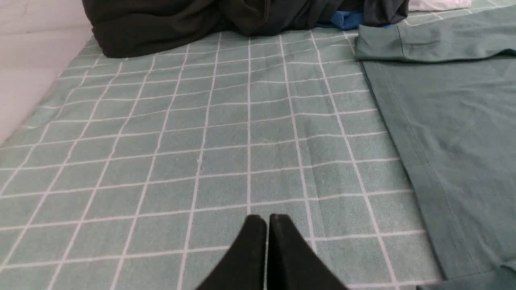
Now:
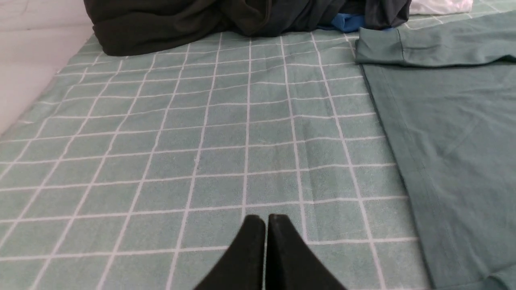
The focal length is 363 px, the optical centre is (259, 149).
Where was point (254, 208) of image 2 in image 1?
[259, 207]
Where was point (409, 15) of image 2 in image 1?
[408, 12]
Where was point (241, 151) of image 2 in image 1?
[243, 150]
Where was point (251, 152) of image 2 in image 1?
[253, 151]
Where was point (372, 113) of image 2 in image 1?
[373, 109]
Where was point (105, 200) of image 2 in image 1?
[110, 203]
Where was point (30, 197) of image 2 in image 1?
[37, 203]
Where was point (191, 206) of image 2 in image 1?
[196, 206]
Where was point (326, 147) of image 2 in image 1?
[329, 144]
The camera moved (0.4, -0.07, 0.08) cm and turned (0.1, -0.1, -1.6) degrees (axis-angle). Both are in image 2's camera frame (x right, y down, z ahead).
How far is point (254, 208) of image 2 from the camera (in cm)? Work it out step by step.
Match in image 1: (259, 207)
Lens distortion: small
Without the rotation = (259, 207) rotated by (-0.1, 0.1, 1.6) degrees = (258, 208)
Disparity in x = 258 − 254 = 4 px, too small to triangulate
Estimated depth ≈ 30.0 cm
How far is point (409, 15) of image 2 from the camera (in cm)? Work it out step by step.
Match in image 1: (408, 12)
Lens distortion: small
Without the rotation = (408, 12) rotated by (-0.1, 0.1, 1.6) degrees = (412, 17)
Disparity in x = 412 − 409 = 3 px, too small to triangulate
Estimated depth ≈ 57.6 cm
